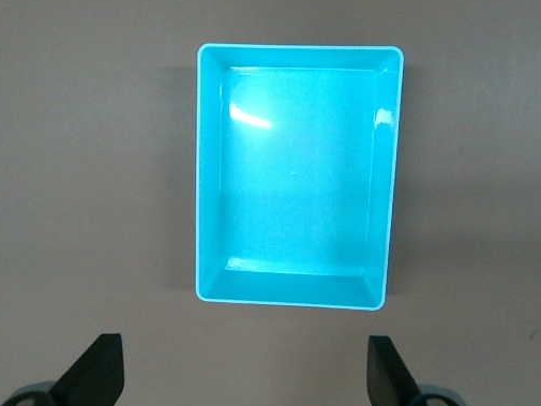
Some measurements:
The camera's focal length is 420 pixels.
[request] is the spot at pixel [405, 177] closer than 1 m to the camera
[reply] yes
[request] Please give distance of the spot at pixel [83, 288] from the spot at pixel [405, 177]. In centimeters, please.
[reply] Looks like 52.2 cm.
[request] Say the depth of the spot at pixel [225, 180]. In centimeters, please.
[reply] Roughly 61.2 cm.
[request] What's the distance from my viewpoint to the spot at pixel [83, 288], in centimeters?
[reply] 65.2 cm from the camera.
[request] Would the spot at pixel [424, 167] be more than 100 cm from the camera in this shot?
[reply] no
